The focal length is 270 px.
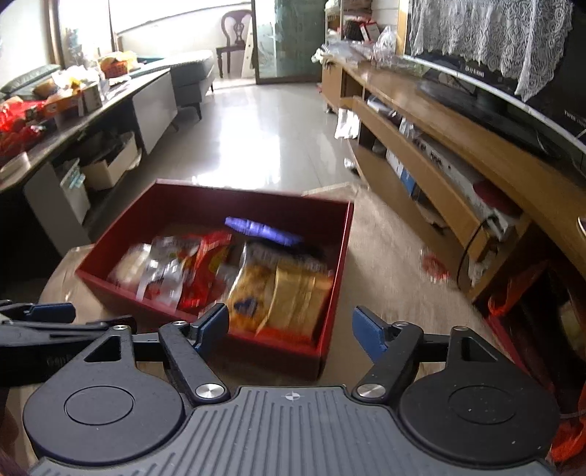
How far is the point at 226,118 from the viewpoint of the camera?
150.6 cm

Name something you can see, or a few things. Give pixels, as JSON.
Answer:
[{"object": "red box", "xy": [340, 256]}, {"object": "long wooden TV cabinet", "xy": [457, 154]}]

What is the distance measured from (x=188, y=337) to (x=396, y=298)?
0.814 feet

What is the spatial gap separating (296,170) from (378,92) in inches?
20.27

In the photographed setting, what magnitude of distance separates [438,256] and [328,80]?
1197 mm

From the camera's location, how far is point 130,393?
49mm

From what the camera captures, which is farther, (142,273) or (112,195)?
(112,195)

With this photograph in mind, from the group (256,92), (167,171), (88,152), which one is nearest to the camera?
(88,152)

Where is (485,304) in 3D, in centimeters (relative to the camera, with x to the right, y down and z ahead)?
(34.1, 9.9, 38.8)

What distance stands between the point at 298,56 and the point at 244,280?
103.71 inches

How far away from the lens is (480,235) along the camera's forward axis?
0.32 metres

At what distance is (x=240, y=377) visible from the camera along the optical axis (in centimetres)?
23.4

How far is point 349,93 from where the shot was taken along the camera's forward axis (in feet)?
3.63

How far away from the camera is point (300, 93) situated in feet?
6.24

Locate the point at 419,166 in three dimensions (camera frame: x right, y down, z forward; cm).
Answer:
(24.5, -15.7, 47.2)

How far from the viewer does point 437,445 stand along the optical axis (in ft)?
0.12

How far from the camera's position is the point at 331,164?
1.06 metres

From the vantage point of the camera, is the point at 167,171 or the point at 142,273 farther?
the point at 167,171
